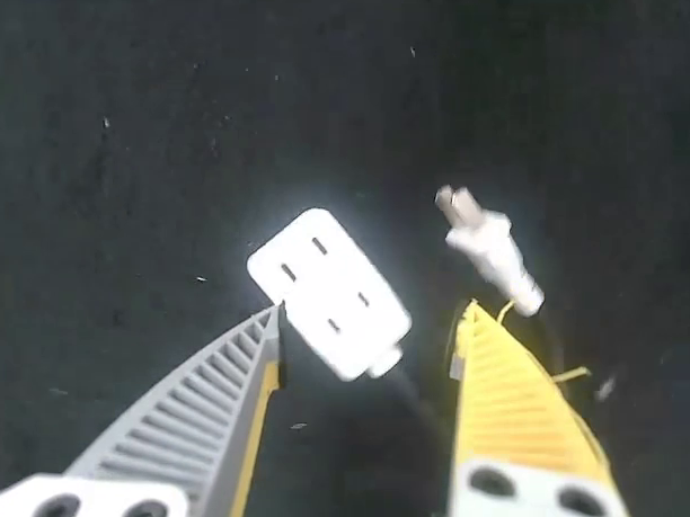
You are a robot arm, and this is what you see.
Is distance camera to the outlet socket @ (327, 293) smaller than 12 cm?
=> no
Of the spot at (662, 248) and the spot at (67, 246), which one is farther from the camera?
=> the spot at (662, 248)
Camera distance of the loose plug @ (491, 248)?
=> about 18.2 cm
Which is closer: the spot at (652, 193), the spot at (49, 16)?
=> the spot at (49, 16)
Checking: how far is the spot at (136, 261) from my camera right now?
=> about 16.8 cm
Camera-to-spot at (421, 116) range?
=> about 18.9 cm
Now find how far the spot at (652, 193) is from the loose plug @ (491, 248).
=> about 7.7 cm
